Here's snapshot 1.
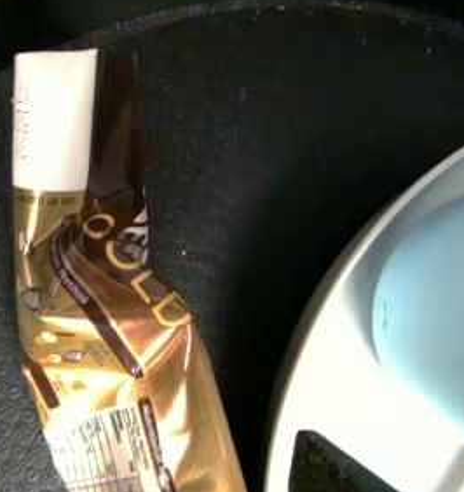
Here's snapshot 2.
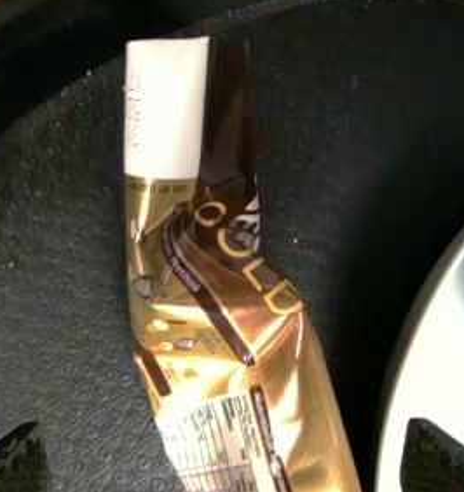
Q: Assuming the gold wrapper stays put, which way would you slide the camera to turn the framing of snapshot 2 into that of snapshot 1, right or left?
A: Right.
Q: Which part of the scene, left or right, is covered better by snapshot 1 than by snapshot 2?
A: Right.
